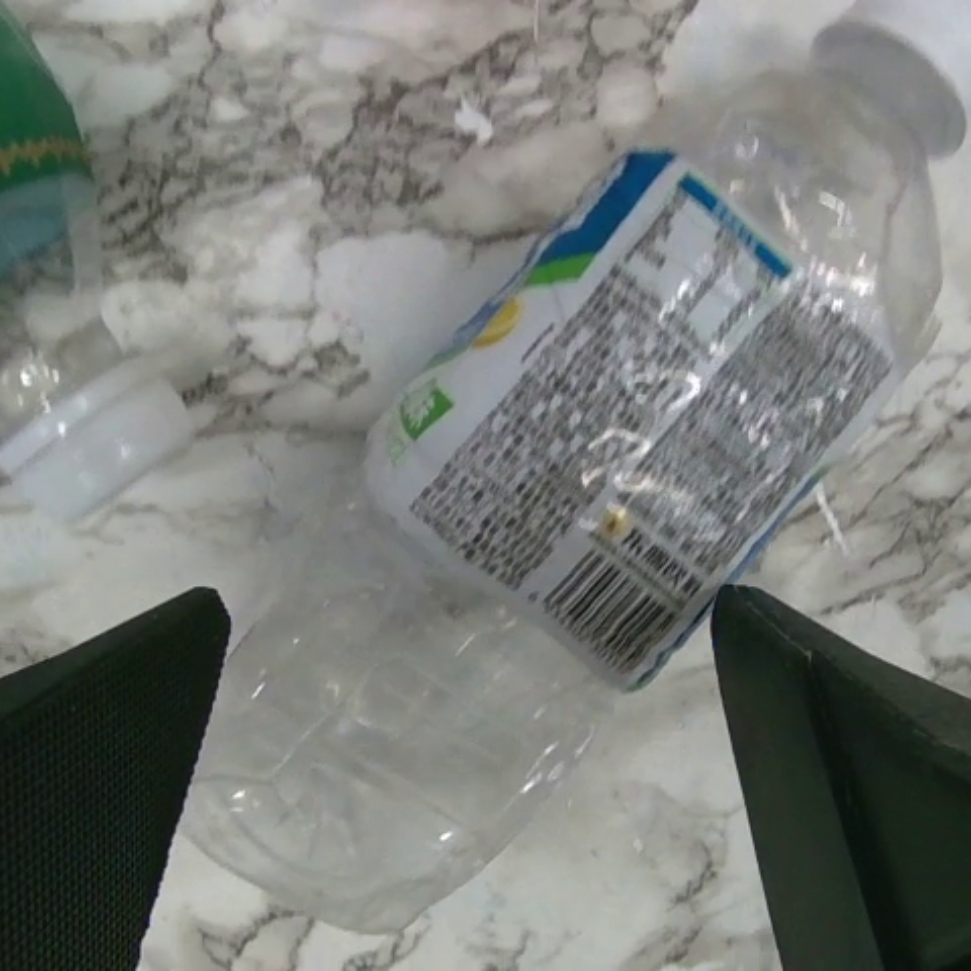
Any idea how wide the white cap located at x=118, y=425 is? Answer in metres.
Looks like 0.017 metres.
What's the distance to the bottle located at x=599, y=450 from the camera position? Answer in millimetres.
I'd say 133 millimetres.
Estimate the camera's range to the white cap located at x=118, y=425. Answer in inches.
The depth is 5.6 inches.
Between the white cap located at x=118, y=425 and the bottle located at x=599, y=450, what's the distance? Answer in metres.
Straight line: 0.078 metres.
